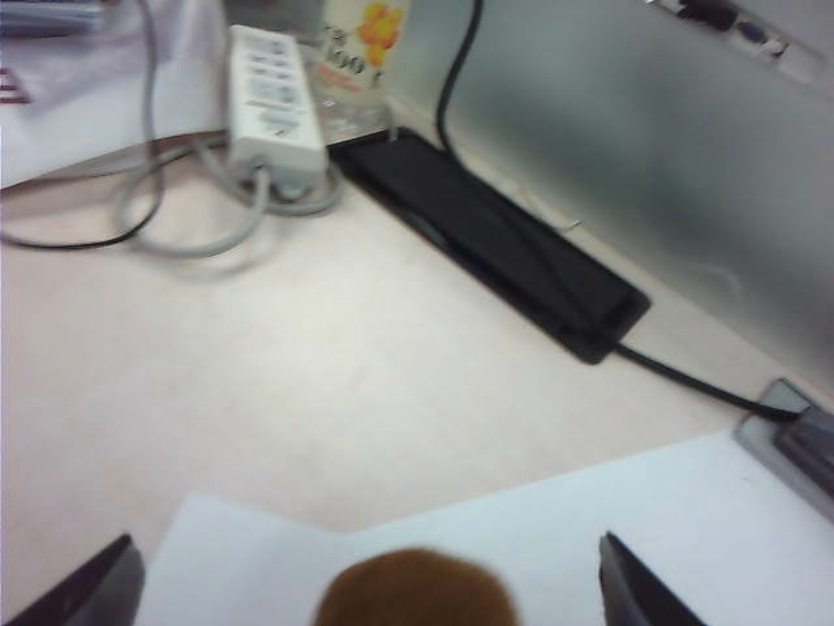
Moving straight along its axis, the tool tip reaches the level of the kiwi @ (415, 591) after 0.028 metres.
